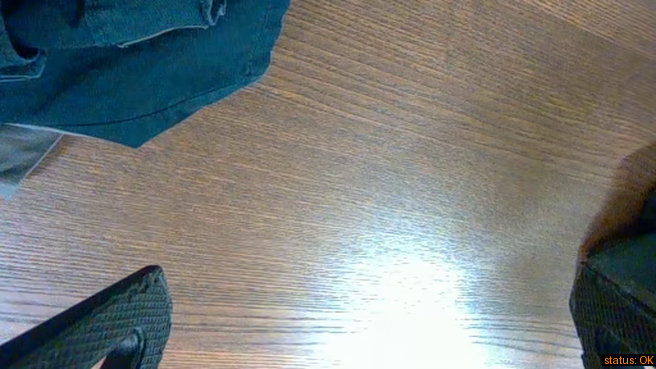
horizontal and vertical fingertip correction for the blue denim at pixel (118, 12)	Left 8 cm / up 5 cm
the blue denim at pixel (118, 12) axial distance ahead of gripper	6 cm
